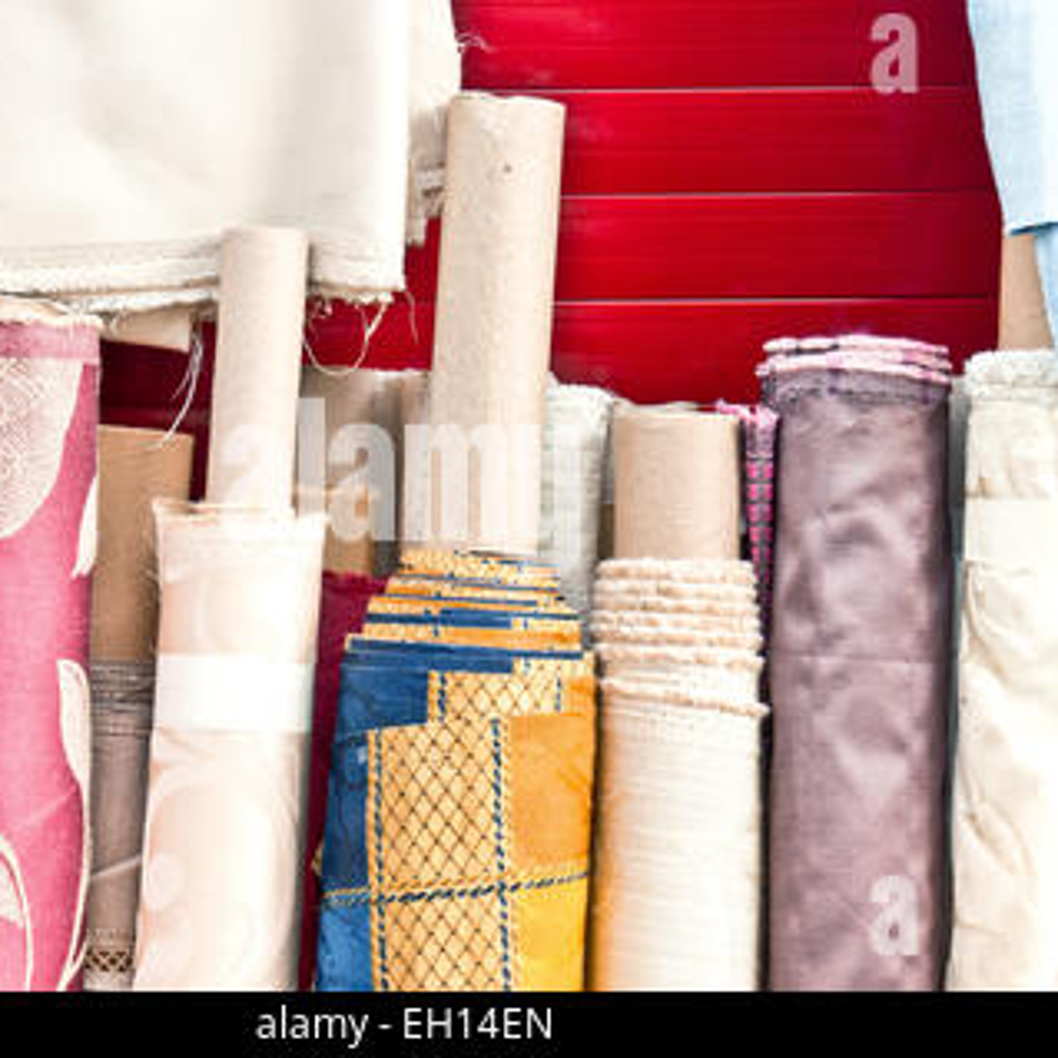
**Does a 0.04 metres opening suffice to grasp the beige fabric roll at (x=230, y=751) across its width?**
No.

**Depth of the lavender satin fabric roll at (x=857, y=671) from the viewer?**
Roughly 1.57 metres from the viewpoint.

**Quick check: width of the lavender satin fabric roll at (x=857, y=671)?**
I'd say 0.10 metres.

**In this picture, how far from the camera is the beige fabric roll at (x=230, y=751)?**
1.60 metres, roughly.

